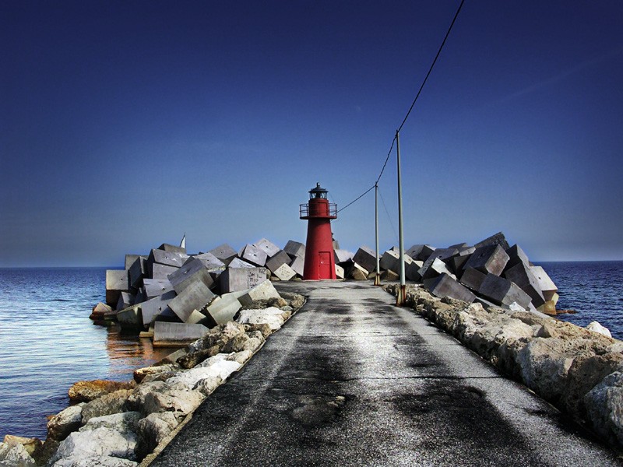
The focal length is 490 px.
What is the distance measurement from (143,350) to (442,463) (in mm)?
11895

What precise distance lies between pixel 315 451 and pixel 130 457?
140 cm

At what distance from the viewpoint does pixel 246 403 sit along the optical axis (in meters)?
4.28

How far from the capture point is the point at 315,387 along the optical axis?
15.4 feet

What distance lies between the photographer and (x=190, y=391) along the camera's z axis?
447cm

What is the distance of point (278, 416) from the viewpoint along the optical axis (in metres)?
3.94

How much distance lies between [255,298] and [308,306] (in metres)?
1.78

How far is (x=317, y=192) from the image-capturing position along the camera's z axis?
22.2 metres

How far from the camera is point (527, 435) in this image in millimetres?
3514

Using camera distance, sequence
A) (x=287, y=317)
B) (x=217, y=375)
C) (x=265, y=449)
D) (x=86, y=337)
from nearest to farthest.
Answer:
(x=265, y=449) < (x=217, y=375) < (x=287, y=317) < (x=86, y=337)

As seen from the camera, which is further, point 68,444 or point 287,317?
point 287,317

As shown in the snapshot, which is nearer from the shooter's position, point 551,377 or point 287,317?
point 551,377

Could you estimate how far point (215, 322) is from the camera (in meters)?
13.1

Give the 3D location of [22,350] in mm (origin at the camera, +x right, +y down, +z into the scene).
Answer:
(-9075, 3686, 15562)

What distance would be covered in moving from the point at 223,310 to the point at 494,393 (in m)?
9.39

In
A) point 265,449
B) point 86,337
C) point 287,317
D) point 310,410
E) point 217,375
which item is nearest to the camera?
point 265,449

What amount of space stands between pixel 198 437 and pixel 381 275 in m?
19.3

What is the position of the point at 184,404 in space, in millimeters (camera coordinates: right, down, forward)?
(-1058, 1421, 4113)

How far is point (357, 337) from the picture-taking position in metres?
7.29

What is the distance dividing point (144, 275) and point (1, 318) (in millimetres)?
11182

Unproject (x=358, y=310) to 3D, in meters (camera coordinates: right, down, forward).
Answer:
(1.00, 1.63, 10.51)

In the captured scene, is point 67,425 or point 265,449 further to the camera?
point 67,425

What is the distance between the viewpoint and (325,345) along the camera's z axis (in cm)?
675
